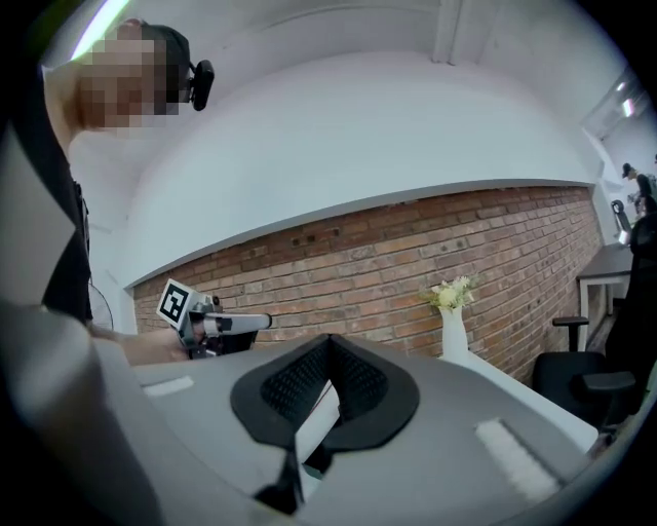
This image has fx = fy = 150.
[request] Not the pixel distance, the real one: how far is the point at column 215, row 215 from the point at column 447, row 260 in metres?
[reply] 1.114 m
[request] Taking the point at column 308, row 397 as the closer one, how much farther is the point at column 215, row 215 in metres?
[reply] 0.585 m
[request] please estimate depth for the point at column 447, row 260
[metres]
[reply] 0.579 m
[request] Depth estimate for the point at column 350, row 196, please. [metres]
[reply] 0.545 m
[request] Please report how much more distance separates the camera from the point at column 213, row 283 than from the point at column 413, row 145. [metres]
[reply] 0.252 m
